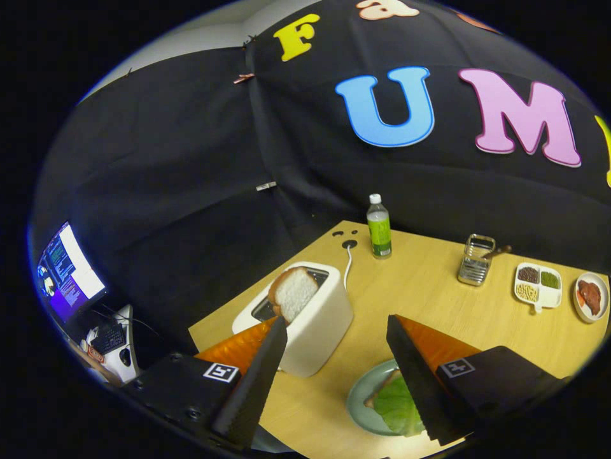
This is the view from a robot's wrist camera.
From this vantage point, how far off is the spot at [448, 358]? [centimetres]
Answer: roughly 6.3 centimetres
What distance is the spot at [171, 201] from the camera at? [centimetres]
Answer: roughly 73.9 centimetres
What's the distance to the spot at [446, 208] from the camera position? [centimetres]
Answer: roughly 54.2 centimetres
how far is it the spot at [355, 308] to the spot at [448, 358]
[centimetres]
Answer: roughly 40.6 centimetres
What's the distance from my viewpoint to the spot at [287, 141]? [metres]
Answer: roughly 0.897 metres
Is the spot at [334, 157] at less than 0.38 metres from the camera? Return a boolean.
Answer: false
